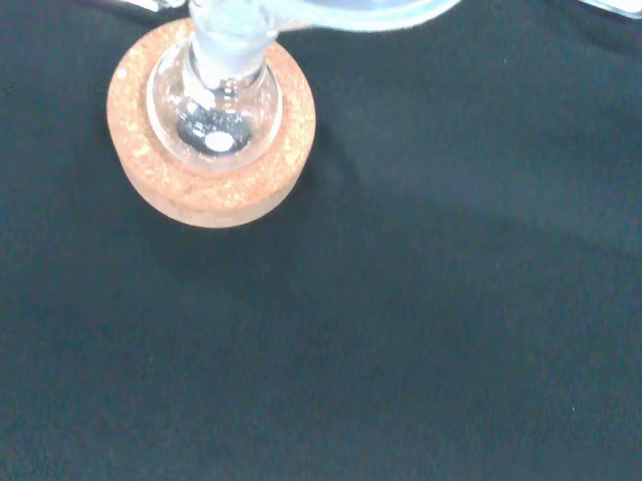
Between the spot at <3, 255> and the spot at <429, 220>, which is further from where the shot was taken?
Answer:
The spot at <429, 220>.
Tell me how far it is between the spot at <363, 280> and the spot at <3, 255>. (in cm)
Answer:
Approx. 14.2 cm.
Judging from the image, how far is the spot at <532, 36> from the spot at <14, 60>? (in cm)
Answer:
Approx. 23.7 cm.
